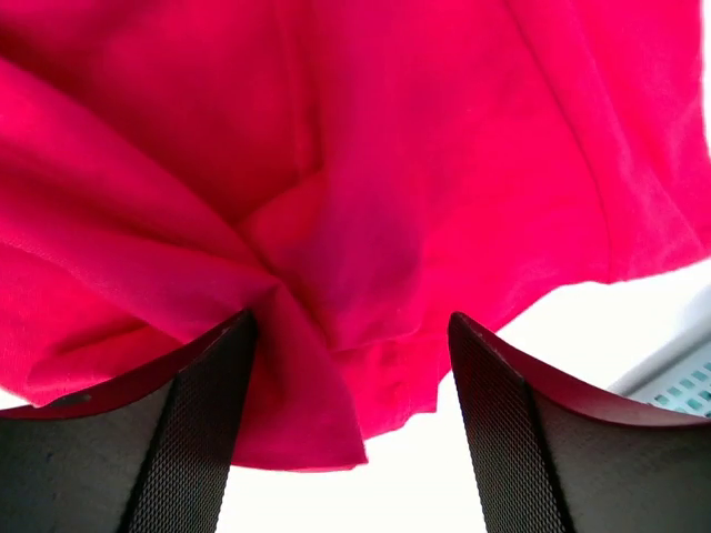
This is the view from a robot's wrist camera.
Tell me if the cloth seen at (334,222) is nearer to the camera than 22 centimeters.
Yes

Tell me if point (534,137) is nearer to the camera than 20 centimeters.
Yes

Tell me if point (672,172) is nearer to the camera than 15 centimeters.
No

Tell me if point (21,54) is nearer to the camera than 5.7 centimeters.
No

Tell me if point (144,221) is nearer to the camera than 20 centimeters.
Yes

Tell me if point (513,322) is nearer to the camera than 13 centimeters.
No

